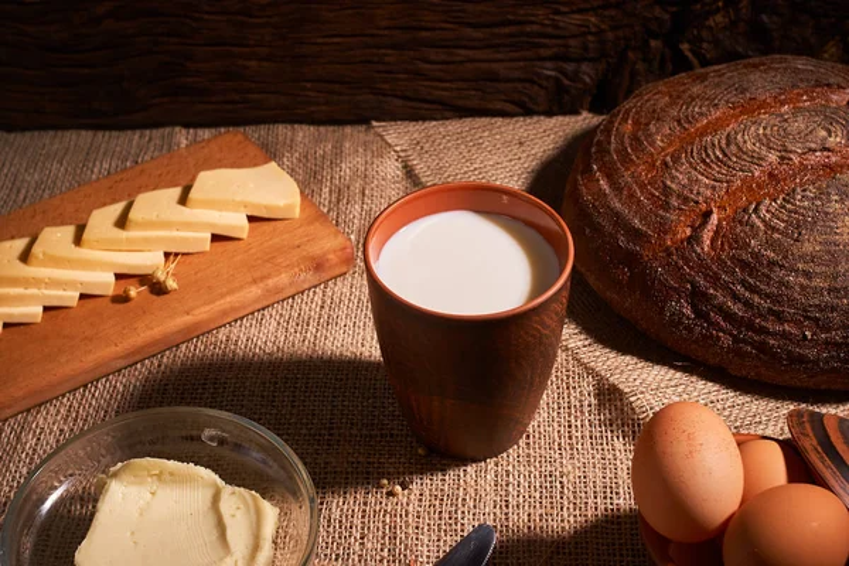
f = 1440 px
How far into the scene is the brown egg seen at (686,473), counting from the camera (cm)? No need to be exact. 53 cm
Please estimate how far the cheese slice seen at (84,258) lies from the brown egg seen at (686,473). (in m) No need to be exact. 0.34 m
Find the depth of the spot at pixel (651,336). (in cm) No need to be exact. 70 cm
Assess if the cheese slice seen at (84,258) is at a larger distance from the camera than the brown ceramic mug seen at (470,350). Yes
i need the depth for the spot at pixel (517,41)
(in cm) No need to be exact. 87 cm
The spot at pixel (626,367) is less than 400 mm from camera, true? No
